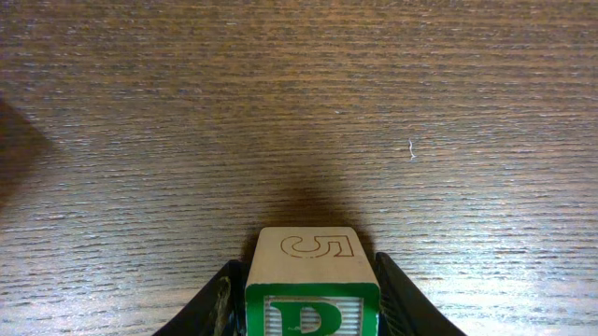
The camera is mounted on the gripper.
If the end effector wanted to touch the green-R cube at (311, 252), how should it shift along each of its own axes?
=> Roughly 4 millimeters to the right, 15 millimeters up and 6 millimeters back.
